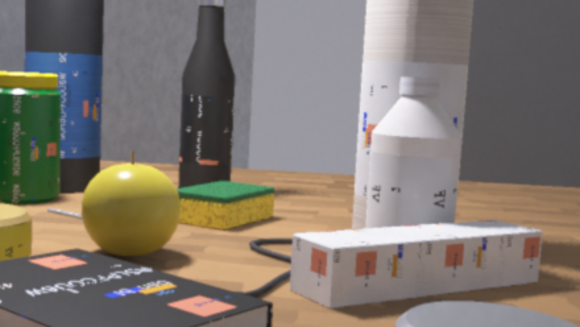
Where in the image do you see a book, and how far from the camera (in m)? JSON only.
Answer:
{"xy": [96, 310], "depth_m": 0.397}

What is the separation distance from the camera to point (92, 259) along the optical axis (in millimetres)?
505

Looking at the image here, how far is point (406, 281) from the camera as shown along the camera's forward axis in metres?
0.52

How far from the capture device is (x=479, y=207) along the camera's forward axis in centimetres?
93.4

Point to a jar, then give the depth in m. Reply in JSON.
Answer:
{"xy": [17, 137], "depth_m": 0.761}

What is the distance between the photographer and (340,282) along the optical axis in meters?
0.49

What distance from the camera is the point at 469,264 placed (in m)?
0.55

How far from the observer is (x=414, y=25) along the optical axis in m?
0.65

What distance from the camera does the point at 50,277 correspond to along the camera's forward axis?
0.45 m

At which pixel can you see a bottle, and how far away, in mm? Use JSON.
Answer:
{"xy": [207, 99], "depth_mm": 863}

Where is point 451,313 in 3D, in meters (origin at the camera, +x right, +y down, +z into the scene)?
(0.073, 0.068, 0.368)

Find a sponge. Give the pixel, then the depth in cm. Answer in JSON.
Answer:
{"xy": [226, 205], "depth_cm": 70.4}

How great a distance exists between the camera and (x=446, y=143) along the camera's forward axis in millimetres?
596
